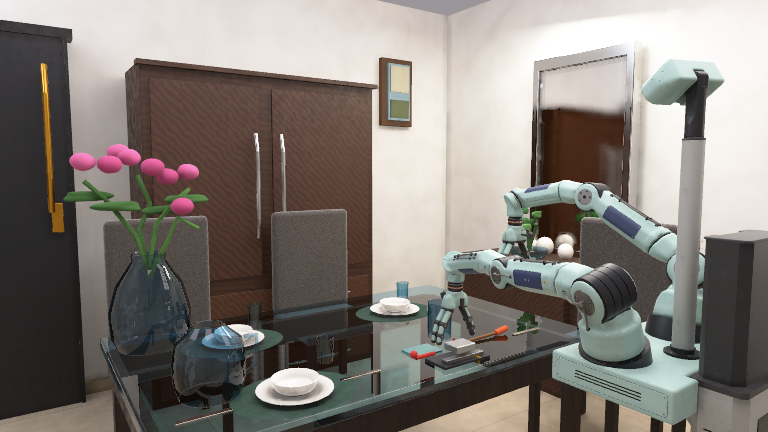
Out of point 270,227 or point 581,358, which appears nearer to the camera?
point 581,358

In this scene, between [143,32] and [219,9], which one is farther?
[219,9]

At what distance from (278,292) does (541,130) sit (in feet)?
7.783

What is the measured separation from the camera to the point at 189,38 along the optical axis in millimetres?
3739

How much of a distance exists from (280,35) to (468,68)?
5.856 feet

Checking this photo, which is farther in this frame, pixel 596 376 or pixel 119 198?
pixel 119 198

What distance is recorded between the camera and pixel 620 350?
125.4 cm

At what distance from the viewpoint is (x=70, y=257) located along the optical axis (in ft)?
10.760

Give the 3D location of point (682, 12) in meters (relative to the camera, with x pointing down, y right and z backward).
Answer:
(-1.291, 1.894, -3.299)

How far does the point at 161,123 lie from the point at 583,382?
9.109 feet

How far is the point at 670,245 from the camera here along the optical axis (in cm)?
155.7

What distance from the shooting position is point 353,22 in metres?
4.494

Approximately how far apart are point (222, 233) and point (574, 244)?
8.361ft

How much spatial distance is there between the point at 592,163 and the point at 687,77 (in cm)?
261.3

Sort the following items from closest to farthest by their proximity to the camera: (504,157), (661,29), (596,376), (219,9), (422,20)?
1. (596,376)
2. (661,29)
3. (219,9)
4. (504,157)
5. (422,20)

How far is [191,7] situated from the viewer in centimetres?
373.1

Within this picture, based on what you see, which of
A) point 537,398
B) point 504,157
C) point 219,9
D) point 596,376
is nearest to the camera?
point 596,376

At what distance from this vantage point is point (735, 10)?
10.029 feet

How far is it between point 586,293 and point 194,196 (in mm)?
1617

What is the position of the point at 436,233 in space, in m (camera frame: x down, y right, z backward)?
(0.175, 0.526, -5.209)

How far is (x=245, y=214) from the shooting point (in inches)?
136.98

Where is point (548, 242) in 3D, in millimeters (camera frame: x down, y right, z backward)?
(201, 1247, -3940)

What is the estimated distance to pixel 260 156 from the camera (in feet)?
11.564
